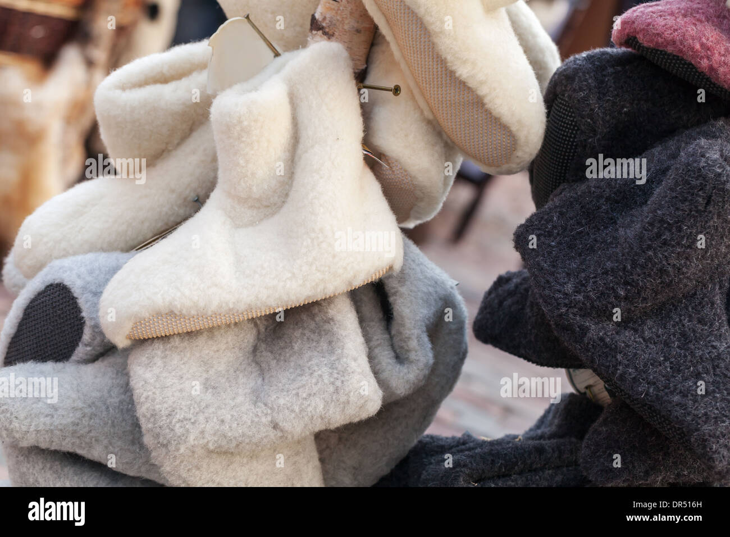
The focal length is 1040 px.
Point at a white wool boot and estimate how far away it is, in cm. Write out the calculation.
Pixel: (269, 209)
Edges: (126, 345), (356, 92)
Apparent span = √((356 − 126)² + (345 − 92)²) = 342 px
Actual span ≈ 27.0 cm
Distance from the camera = focal length × actual span / apparent span = 1040 × 27.0 / 342 = 82.1 cm
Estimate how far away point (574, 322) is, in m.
0.808
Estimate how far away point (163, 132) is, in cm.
94.1
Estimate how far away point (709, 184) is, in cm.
77.8
